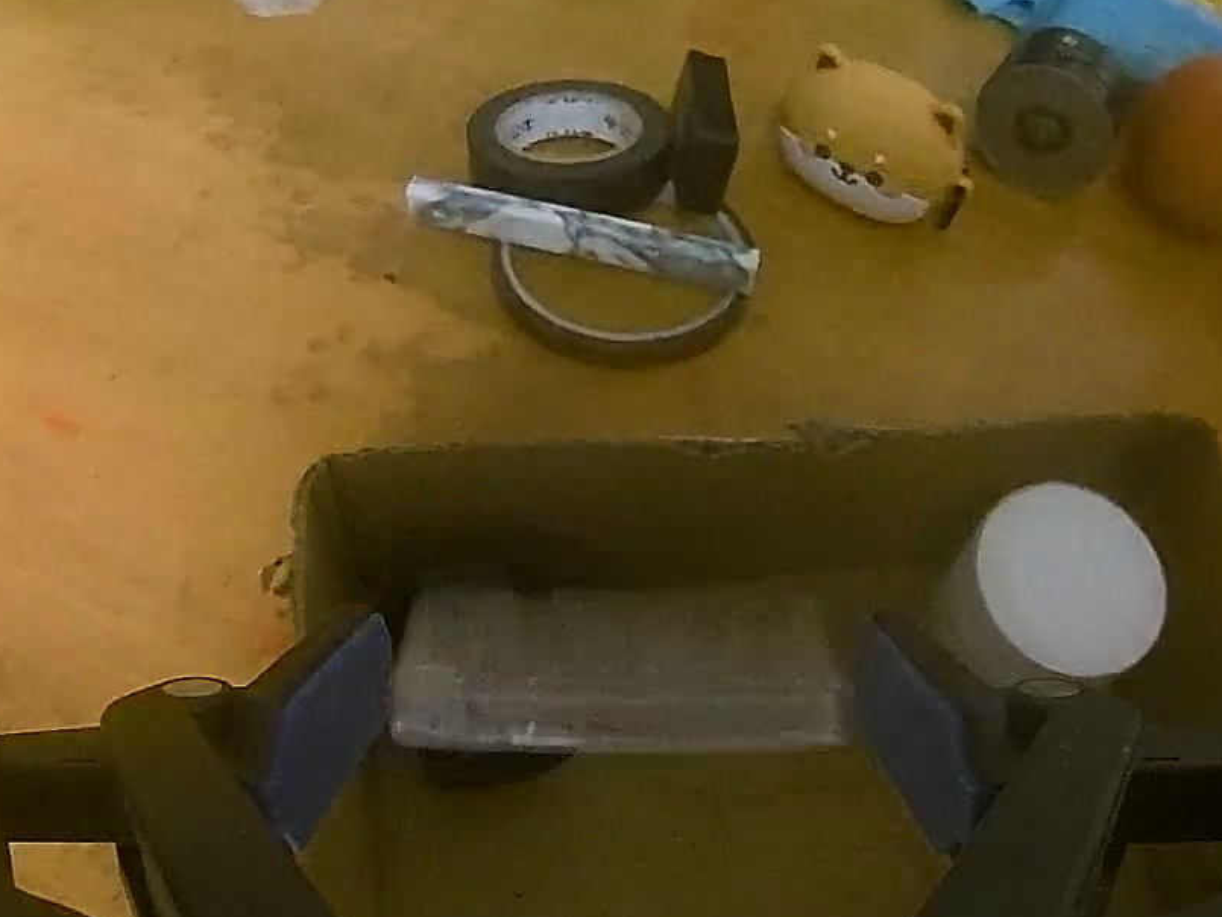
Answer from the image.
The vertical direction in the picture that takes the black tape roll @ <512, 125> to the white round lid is down.
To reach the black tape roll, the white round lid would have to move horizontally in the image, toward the left.
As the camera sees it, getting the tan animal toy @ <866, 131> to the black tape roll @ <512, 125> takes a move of 0.125 meters left, 0.006 meters up and 0.020 meters forward.
